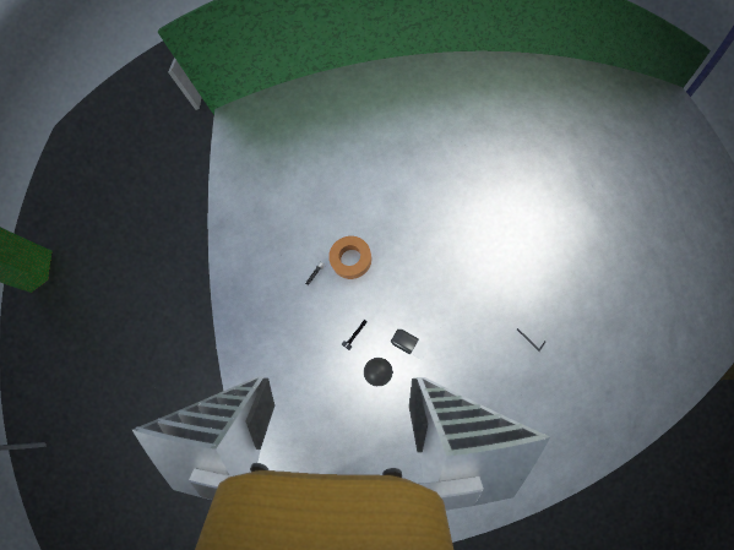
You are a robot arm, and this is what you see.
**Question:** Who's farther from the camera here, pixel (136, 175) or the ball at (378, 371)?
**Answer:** pixel (136, 175)

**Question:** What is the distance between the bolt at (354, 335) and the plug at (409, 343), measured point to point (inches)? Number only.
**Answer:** 3.0

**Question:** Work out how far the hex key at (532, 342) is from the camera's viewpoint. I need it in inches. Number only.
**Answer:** 15.1

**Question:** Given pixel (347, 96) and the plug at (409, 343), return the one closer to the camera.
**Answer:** plug at (409, 343)

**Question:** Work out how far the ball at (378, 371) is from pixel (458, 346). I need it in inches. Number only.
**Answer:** 4.9

